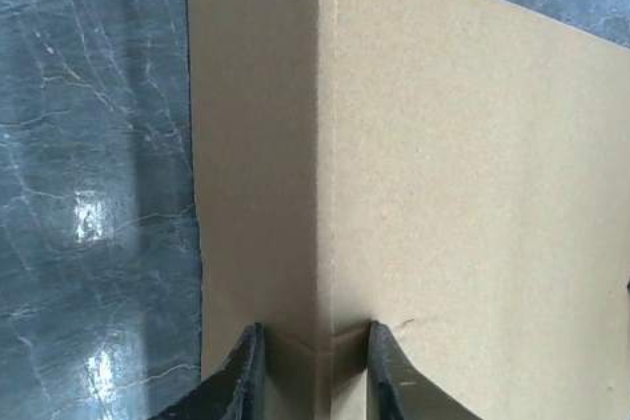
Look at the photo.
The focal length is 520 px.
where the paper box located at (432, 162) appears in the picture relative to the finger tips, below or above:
above
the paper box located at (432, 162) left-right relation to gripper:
right
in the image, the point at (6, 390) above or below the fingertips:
below
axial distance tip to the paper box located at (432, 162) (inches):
1.5
